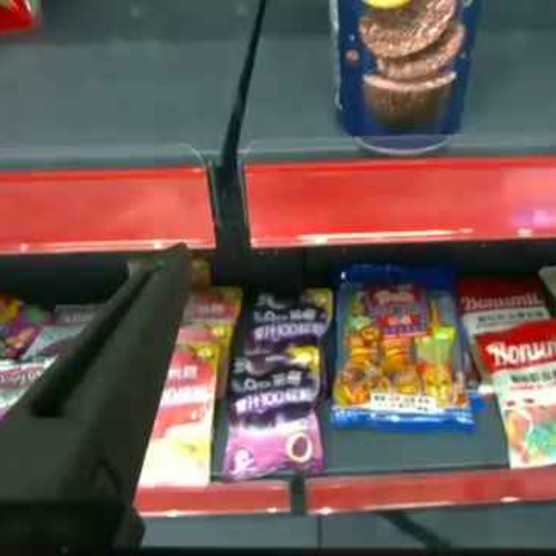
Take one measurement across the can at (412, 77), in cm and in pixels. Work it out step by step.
Physical size ≈ 6.0 cm
Edge pixels: (335, 77), (468, 77)
Size in pixels = 468 - 335 = 133 px
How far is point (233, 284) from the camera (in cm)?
73.2
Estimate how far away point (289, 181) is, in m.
0.247
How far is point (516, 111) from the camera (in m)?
0.268
